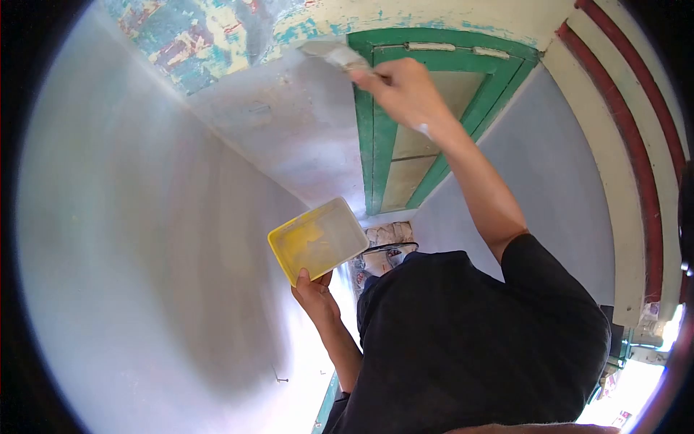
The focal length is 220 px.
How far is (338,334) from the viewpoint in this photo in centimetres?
38.1

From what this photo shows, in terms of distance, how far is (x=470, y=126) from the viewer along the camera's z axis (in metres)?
0.539

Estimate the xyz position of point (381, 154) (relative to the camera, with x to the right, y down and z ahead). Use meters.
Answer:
(0.079, -0.197, 0.677)

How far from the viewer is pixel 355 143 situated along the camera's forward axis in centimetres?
55.3

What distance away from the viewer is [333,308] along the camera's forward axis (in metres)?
0.399

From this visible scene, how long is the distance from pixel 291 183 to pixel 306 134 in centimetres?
30.8

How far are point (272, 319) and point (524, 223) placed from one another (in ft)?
1.816

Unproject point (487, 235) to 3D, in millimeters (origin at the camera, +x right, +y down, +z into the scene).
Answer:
(229, 31, 340)

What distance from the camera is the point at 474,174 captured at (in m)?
0.246

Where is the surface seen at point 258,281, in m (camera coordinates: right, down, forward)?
(-0.218, 0.141, 0.447)

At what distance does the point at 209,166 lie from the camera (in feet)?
1.145

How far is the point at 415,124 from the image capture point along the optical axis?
9.02 inches

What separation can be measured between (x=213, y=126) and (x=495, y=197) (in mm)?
501

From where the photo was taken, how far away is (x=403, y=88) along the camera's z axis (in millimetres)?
213

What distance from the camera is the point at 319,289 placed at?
428 millimetres

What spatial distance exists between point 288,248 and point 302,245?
0.031 metres
